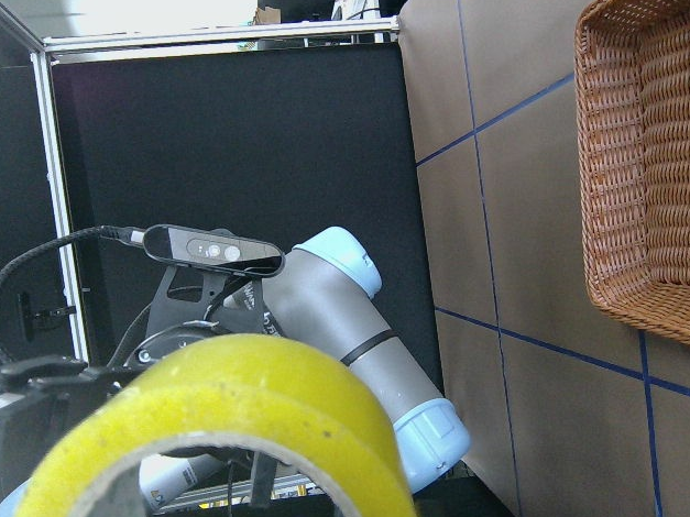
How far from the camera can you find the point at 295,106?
1.367m

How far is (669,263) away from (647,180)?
0.095m

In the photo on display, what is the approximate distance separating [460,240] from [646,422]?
0.589 metres

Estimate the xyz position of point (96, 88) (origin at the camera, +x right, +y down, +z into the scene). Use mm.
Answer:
(-636, -435, 1299)

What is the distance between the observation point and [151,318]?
32.4cm

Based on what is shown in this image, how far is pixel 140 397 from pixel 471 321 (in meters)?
1.106

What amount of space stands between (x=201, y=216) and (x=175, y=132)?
227 millimetres

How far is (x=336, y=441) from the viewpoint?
0.102m

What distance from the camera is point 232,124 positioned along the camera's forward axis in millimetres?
1348

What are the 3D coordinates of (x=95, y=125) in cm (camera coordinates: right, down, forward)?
(-64.1, -34.0, 130.4)

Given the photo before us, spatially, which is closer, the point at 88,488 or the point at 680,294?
the point at 88,488

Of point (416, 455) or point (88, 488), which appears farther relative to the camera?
point (416, 455)

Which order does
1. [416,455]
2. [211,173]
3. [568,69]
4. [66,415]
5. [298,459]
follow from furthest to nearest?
[211,173] > [568,69] > [416,455] > [66,415] > [298,459]

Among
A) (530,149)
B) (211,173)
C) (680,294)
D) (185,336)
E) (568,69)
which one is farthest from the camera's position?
(211,173)

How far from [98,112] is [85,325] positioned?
1.776 feet

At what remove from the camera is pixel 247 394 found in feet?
0.333

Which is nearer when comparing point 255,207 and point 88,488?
point 88,488

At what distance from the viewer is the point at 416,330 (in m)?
1.419

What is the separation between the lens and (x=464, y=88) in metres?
1.020

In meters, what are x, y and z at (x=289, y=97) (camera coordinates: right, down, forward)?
(-0.148, -0.433, 1.364)

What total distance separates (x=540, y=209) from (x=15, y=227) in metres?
1.227

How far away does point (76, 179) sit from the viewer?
1.305 metres

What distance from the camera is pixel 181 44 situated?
1.286 m
